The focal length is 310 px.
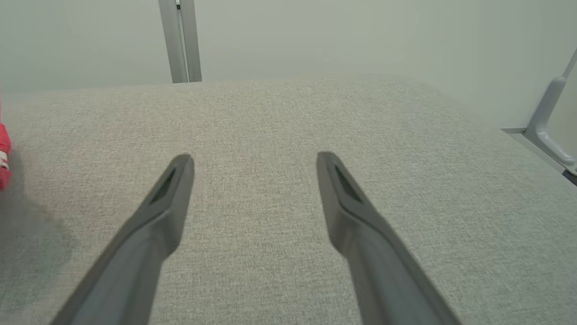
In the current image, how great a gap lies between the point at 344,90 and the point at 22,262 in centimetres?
40.5

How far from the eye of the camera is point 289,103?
1.304 ft

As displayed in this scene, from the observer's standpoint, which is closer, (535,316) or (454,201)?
(535,316)

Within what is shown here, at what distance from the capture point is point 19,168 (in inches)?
10.01

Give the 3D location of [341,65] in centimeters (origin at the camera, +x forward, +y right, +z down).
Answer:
(79.0, 13.1, -24.5)

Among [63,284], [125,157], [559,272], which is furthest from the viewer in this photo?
[125,157]

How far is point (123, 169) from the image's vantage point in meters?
0.265

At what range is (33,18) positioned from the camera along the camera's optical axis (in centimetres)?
57.6

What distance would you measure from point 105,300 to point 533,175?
0.382m

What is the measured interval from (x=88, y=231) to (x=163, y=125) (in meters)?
0.148

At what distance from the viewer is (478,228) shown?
26.2cm

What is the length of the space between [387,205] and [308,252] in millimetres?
83

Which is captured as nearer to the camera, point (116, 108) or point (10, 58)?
point (116, 108)

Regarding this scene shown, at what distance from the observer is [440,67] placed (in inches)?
32.95

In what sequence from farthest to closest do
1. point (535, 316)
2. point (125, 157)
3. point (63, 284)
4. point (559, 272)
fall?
point (125, 157) → point (559, 272) → point (535, 316) → point (63, 284)

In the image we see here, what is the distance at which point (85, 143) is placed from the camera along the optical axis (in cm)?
29.2

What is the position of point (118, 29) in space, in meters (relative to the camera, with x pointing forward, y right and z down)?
(0.629, -0.383, -0.299)

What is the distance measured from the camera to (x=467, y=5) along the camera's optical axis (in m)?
0.746

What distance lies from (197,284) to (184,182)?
0.131 m

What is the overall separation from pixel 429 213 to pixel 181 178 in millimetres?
231

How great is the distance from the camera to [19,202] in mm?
225

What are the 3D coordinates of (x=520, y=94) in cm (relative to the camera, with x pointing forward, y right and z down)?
(92.1, 63.4, -18.7)

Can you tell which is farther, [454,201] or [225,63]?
[225,63]
